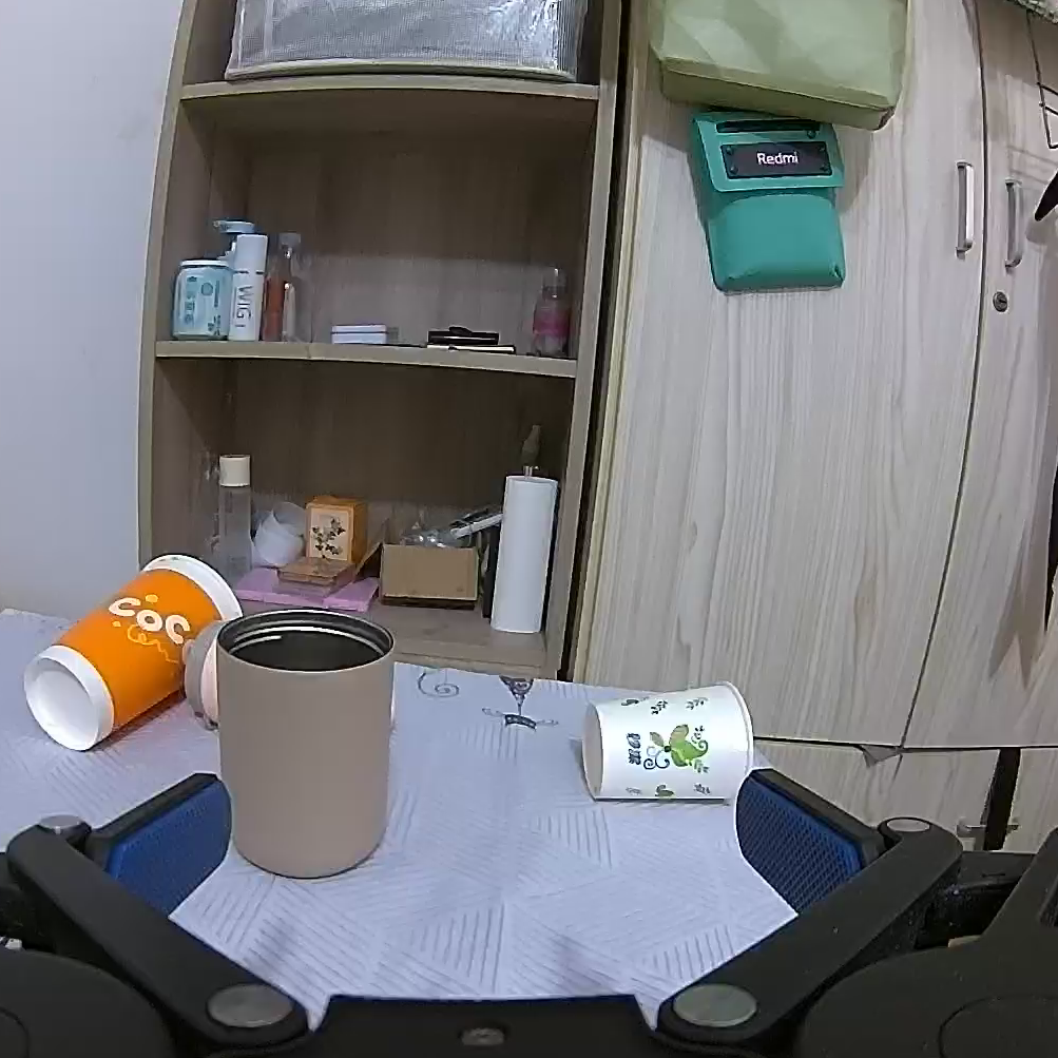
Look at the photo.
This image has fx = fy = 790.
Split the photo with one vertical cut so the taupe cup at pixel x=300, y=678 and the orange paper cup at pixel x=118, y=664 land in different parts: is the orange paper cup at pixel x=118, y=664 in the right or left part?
left

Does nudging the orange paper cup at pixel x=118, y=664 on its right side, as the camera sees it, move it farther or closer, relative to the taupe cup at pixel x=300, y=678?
farther

